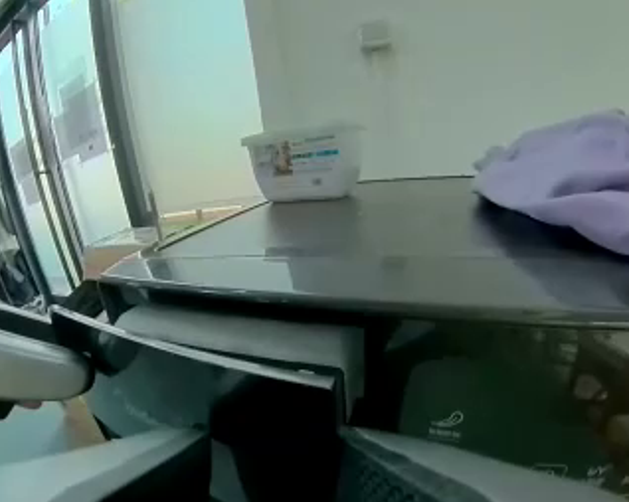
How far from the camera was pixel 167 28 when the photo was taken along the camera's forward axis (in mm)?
1145

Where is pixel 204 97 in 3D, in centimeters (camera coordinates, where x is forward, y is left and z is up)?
(120.4, 46.5, 68.8)

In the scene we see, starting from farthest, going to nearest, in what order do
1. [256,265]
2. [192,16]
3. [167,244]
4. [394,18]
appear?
[192,16] → [394,18] → [167,244] → [256,265]

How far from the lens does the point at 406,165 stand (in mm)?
869

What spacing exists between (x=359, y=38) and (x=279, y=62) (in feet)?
0.79

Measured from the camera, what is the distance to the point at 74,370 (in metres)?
0.11

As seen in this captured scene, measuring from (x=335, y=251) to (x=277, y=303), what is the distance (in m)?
0.04

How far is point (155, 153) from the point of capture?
137.3 centimetres

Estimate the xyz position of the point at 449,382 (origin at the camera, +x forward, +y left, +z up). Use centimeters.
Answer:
(10.5, -5.4, -4.9)

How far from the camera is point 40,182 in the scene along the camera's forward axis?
1.64 m

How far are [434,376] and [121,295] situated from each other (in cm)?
20.3

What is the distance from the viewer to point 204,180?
1343 millimetres

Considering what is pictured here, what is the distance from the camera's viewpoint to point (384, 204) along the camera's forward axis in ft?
0.96

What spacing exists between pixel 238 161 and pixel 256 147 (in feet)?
3.07

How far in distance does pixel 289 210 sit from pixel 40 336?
10.79 inches

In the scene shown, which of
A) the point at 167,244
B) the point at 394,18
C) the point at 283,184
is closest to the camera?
the point at 167,244

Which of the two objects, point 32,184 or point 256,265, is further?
point 32,184

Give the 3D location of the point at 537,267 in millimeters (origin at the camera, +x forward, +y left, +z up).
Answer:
(123, -102, -6)

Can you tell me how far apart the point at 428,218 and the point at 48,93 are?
245.6cm

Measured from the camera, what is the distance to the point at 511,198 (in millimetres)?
178

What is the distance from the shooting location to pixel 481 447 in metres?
0.10

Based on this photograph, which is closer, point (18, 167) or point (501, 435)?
point (501, 435)

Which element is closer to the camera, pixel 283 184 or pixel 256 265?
pixel 256 265
